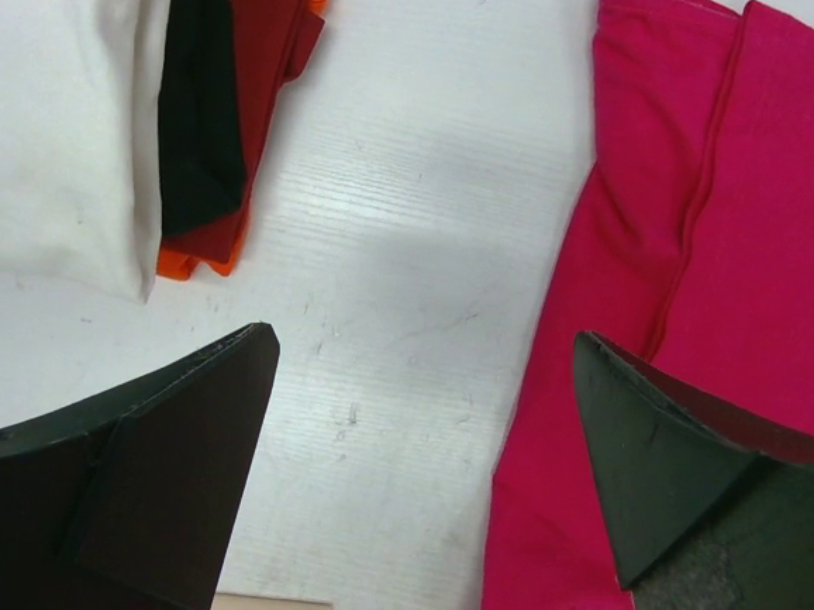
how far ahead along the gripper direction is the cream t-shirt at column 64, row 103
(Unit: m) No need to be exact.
It's 0.08m.

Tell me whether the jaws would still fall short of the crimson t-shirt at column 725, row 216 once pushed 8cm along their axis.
Yes

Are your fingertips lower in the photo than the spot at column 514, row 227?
Yes.

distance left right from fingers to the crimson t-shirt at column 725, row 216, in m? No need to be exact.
Maybe 0.14m to the right.

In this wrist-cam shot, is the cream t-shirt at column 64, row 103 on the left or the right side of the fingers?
Left for the cream t-shirt at column 64, row 103.

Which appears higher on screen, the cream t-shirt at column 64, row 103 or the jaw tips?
The cream t-shirt at column 64, row 103 is higher in the picture.

